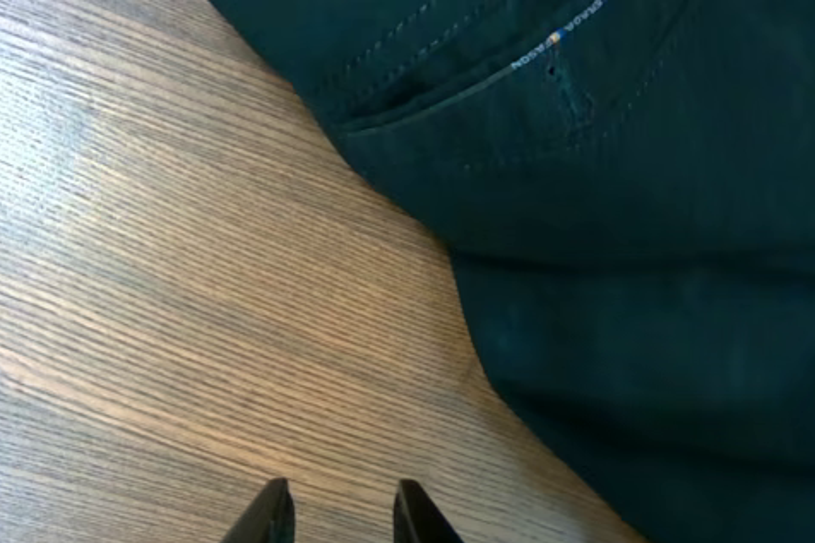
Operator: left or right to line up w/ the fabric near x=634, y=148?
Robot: Right
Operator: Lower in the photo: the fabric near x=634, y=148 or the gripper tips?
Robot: The gripper tips
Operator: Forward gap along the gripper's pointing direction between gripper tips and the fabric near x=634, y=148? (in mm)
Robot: Approx. 72 mm
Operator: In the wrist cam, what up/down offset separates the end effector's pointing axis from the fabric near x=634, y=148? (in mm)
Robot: Up by 48 mm
